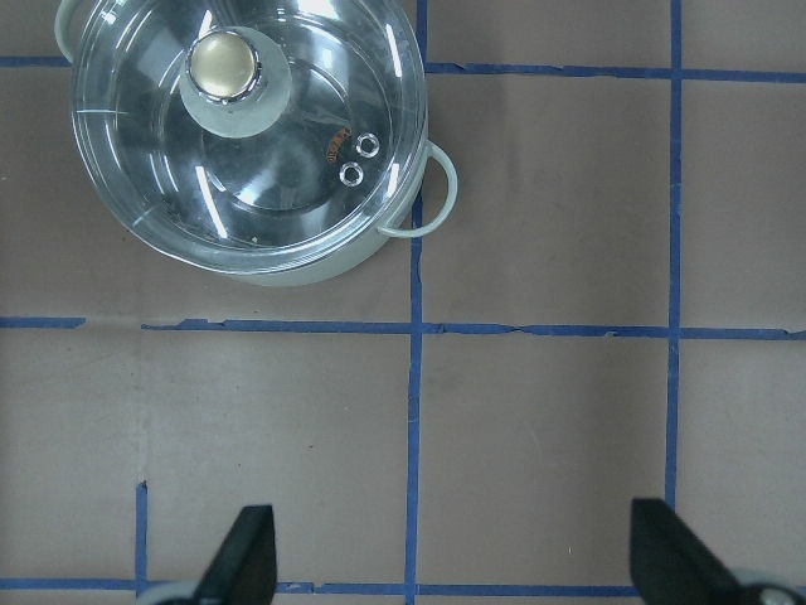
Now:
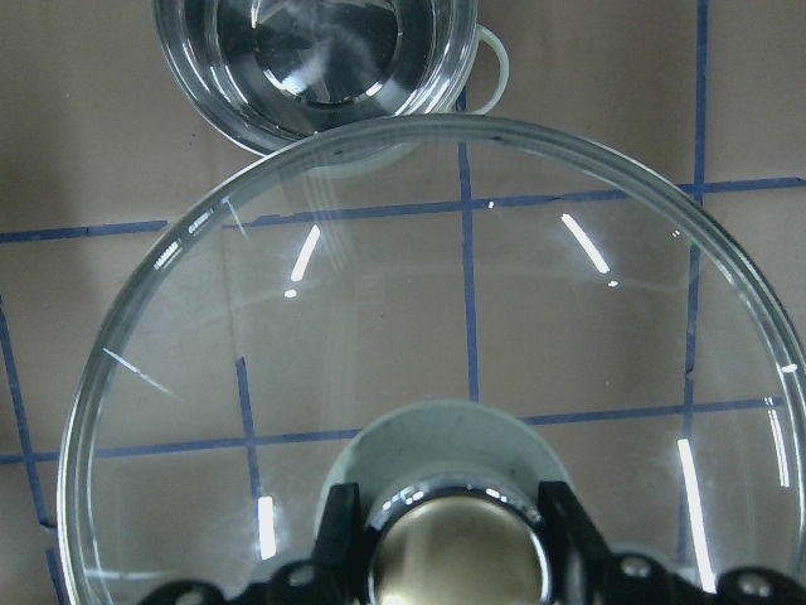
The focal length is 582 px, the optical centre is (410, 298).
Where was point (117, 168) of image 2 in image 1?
[42, 258]
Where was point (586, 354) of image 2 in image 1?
[544, 513]
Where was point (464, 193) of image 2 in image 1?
[414, 315]
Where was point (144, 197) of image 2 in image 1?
[65, 291]
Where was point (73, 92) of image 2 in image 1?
[11, 177]
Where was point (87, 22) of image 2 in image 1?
[38, 110]
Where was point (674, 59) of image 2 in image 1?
[646, 195]
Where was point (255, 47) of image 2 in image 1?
[200, 146]
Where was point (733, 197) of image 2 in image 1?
[713, 345]
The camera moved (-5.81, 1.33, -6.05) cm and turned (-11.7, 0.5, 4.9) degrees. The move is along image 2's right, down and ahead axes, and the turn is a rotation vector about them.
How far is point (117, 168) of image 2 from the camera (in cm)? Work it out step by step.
In image 1: (42, 258)
Lens distortion: small
Corrected for the turn = (42, 258) rotated by (11.7, -0.5, -4.9) degrees = (16, 168)
Parallax in x = 16 - 117 = -101 px
Pixels from centre = 16 - 410 = -394 px
Depth = (focal length * move right - pixels from centre * move ahead) / parallax = (582 * (-5.81) - (-394) * (-6.05)) / (-101) = (-3381.42 - 2383.7) / (-101) = -5765.12 / (-101) = 57.1 cm
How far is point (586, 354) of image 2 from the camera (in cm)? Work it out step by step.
In image 1: (544, 513)
Lens distortion: small
Corrected for the turn = (544, 513) rotated by (11.7, -0.5, -4.9) degrees = (544, 374)
Parallax in x = 544 - 586 = -42 px
Pixels from centre = 544 - 410 = 134 px
Depth = (focal length * move right - pixels from centre * move ahead) / parallax = (582 * (-5.81) - 134 * (-6.05)) / (-42) = (-3381.42 - (-810.7)) / (-42) = -2570.72 / (-42) = 61.2 cm
